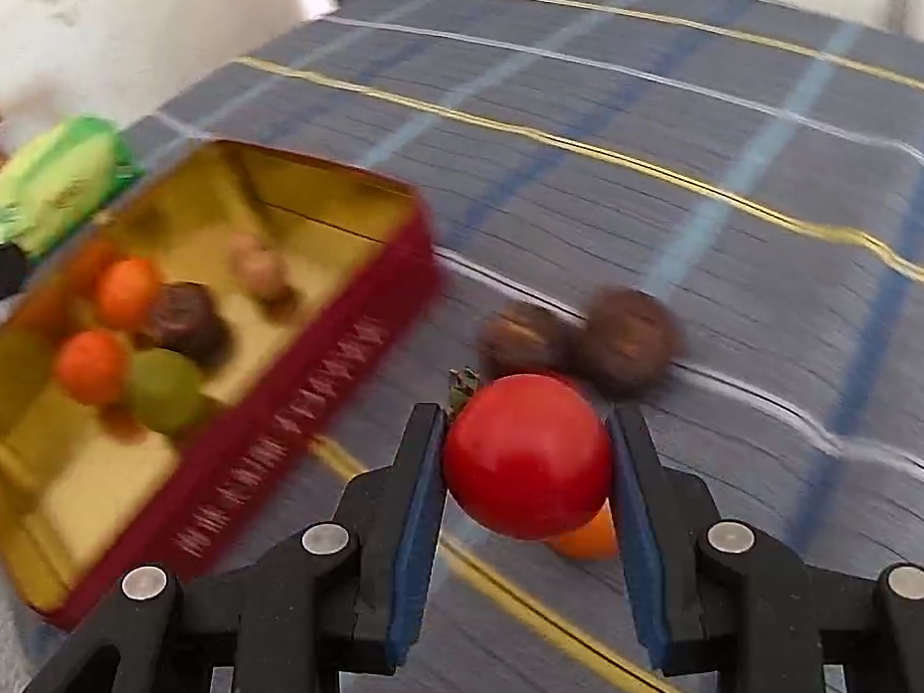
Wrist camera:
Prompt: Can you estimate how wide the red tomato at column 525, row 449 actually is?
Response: roughly 3.0 cm

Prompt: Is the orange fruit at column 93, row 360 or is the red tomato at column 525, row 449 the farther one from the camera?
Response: the orange fruit

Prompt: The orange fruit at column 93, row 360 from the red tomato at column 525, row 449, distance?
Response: roughly 25.0 cm

